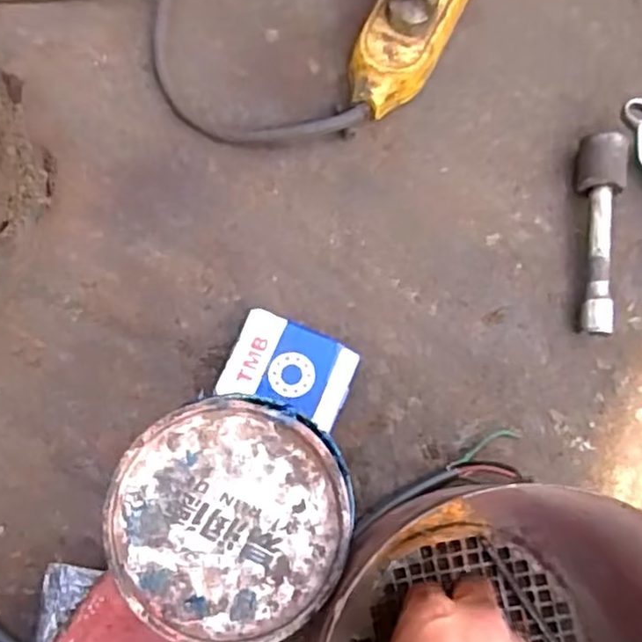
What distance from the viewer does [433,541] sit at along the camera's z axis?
0.445 meters

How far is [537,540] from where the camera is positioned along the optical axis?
17.68 inches

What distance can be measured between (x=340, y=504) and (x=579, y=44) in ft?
1.386

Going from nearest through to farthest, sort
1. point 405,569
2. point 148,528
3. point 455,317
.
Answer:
point 148,528 < point 405,569 < point 455,317

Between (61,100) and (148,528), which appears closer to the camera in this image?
(148,528)

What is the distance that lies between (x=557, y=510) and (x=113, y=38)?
0.463m

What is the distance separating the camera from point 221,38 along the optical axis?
53.9 cm

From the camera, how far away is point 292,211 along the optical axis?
50.2 cm

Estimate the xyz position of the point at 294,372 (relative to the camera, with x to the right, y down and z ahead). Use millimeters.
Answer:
(-20, 36, 448)

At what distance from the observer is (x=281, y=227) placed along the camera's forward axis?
0.498 meters

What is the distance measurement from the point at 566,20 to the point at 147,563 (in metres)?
0.511

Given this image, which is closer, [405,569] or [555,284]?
[405,569]

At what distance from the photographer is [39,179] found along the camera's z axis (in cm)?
42.4

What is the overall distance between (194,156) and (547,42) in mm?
289

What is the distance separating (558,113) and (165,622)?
455 millimetres

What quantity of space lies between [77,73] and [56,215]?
0.122 m

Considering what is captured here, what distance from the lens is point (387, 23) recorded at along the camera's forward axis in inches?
19.90

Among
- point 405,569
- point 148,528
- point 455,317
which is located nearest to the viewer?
point 148,528

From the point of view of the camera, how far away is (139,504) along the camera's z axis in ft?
1.115

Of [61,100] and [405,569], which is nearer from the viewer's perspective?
[405,569]

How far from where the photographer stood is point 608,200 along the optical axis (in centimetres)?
51.2

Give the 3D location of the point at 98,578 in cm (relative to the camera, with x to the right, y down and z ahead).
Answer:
(-14.3, 16.6, 41.6)

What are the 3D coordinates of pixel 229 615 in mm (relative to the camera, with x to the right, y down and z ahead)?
(-47, 148, 329)
